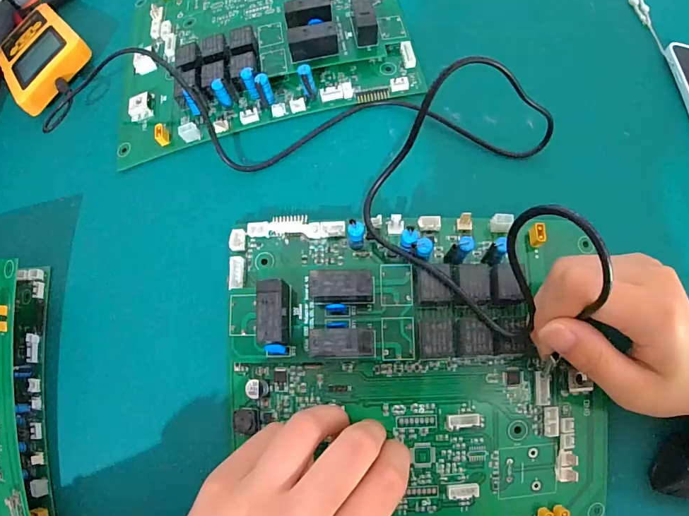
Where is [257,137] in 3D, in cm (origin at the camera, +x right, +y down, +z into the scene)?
(-5.4, -7.3, 25.2)

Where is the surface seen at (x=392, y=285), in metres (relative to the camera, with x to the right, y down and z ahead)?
(0.024, 0.014, 0.215)

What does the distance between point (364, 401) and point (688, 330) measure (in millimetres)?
159

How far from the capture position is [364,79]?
254 millimetres

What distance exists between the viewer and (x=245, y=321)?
0.214 metres

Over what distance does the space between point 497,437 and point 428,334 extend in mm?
66

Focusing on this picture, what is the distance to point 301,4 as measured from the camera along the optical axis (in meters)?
0.238

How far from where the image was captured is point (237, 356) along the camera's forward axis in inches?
8.41

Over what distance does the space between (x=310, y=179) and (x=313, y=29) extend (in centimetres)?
9.1

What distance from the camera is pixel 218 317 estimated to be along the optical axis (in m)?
0.228

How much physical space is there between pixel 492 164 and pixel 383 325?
11.5 centimetres

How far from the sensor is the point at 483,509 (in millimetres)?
188

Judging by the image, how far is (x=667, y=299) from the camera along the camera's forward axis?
0.453ft

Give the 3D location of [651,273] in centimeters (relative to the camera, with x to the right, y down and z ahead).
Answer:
(12.7, 0.3, 14.9)

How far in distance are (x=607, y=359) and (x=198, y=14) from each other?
34.2 cm

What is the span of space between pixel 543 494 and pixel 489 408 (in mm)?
59

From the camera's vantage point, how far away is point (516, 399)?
0.202 meters

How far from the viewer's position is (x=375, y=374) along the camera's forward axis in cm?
21.2
